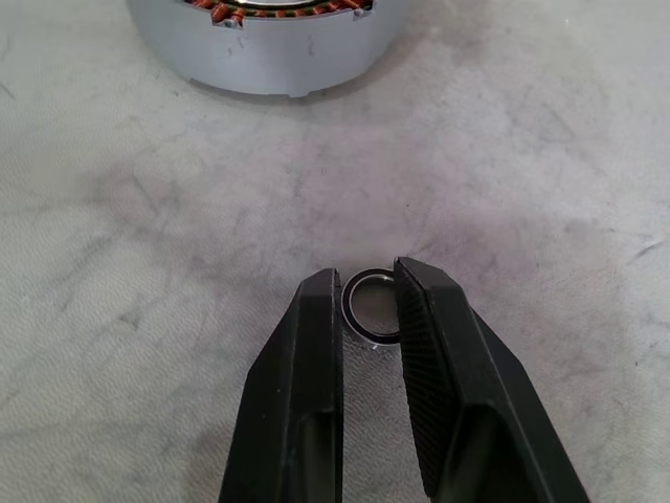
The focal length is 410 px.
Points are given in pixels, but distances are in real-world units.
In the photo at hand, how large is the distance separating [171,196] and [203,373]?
51 mm

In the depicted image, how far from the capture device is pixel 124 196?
0.117 m

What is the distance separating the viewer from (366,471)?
8.7 centimetres

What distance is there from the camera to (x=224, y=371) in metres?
0.097

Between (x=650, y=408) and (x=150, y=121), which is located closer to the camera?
(x=650, y=408)

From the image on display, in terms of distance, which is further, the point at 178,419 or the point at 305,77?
the point at 305,77

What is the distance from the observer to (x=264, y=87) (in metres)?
0.123

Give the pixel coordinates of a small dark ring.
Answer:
(372, 308)

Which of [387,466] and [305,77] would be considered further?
[305,77]

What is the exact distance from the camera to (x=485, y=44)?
0.150 m

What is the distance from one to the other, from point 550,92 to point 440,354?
116 millimetres

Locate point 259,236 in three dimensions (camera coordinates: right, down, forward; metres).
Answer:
(-0.020, -0.003, 0.113)

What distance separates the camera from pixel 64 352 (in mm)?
98

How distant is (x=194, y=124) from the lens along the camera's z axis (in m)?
0.129

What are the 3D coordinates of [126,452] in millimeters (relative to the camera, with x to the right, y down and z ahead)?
(-45, 45, 89)

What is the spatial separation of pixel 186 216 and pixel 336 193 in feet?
0.140

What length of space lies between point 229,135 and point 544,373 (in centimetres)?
10.9

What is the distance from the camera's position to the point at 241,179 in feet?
0.397
